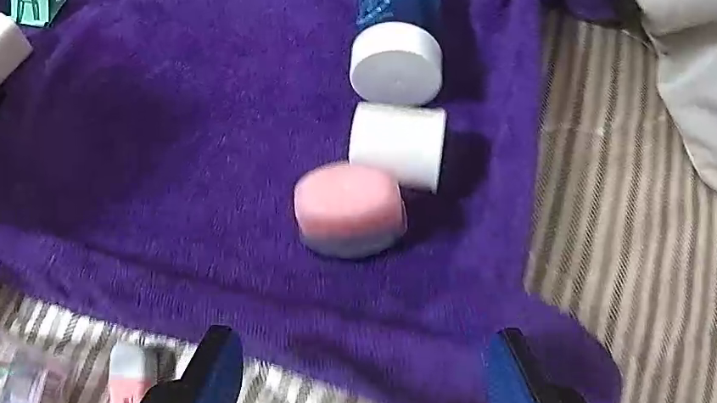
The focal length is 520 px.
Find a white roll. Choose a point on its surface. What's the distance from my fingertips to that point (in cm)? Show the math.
Where the fingertips would meet: pixel (369, 348), depth ≈ 12.9 cm
White roll: pixel (396, 147), depth ≈ 17.6 cm
Ahead = object depth - fingertip depth = 17.6 - 12.9 = 4.7 cm
Right of the fingertips ≈ 0.9 cm
Down from the fingertips ≈ -5.6 cm
Distance = √(ahead² + right² + down²) = √(4.7² + 0.9² + (-5.6)²) = 7.4 cm
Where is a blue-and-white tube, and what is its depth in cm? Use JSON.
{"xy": [396, 26], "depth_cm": 18.9}
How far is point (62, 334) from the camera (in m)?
0.18
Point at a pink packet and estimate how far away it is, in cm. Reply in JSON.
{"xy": [131, 374], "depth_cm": 15.9}
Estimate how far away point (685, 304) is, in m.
0.17
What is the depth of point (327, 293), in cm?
17.8
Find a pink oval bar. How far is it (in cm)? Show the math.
Position in the image: (350, 210)
Opposite edges: (296, 221), (402, 199)
Size in the image = √((402 - 296)² + (221 - 199)²) = 108 px
True size ≈ 3.3 cm
Distance = focal length × true size / size in the image = 520 × 3.3 / 108 = 15.9 cm
